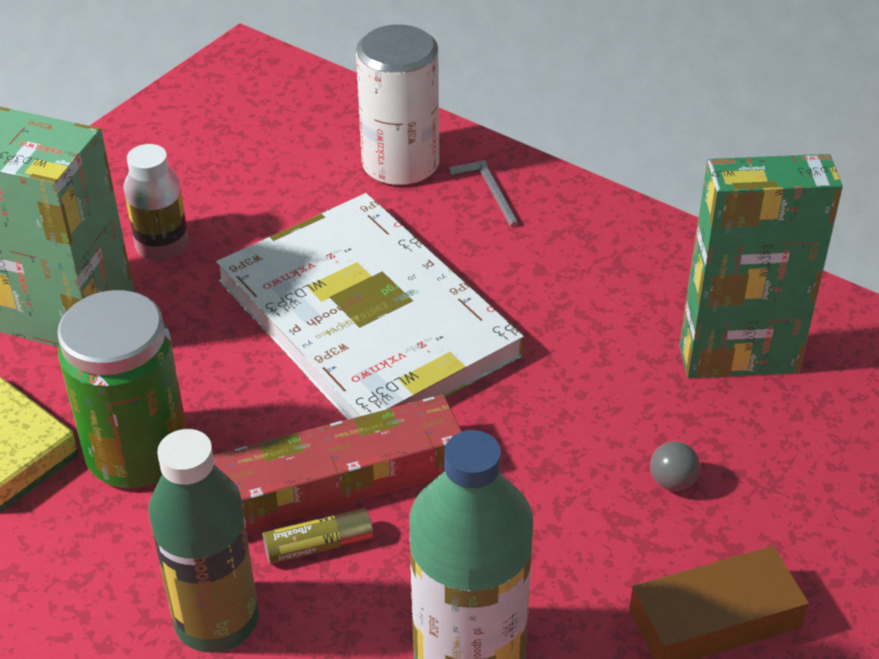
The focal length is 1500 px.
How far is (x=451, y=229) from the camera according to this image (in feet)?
4.033

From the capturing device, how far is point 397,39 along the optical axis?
1.211 m

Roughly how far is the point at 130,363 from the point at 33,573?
6.23 inches

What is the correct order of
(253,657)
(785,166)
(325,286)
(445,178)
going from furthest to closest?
(445,178) → (325,286) → (785,166) → (253,657)

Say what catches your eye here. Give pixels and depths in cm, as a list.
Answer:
- hex key (491, 185): 126.0 cm

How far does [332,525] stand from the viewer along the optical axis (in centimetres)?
98.5

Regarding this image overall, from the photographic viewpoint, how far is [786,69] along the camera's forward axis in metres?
2.742

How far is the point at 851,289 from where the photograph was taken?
117.5cm

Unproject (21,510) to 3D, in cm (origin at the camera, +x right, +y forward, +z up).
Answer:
(-28.4, 102.2, -12.3)

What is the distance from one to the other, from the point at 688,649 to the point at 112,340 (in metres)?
0.410

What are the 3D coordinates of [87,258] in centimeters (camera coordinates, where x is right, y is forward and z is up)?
(-25.2, 107.8, 5.1)

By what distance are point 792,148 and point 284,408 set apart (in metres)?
1.692

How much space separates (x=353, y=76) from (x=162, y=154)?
28.1 centimetres

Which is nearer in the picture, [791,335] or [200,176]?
[791,335]

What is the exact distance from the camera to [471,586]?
831 mm

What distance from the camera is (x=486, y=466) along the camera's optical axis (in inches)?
31.36

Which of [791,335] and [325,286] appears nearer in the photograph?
[791,335]

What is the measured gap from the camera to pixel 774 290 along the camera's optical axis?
104.8 cm
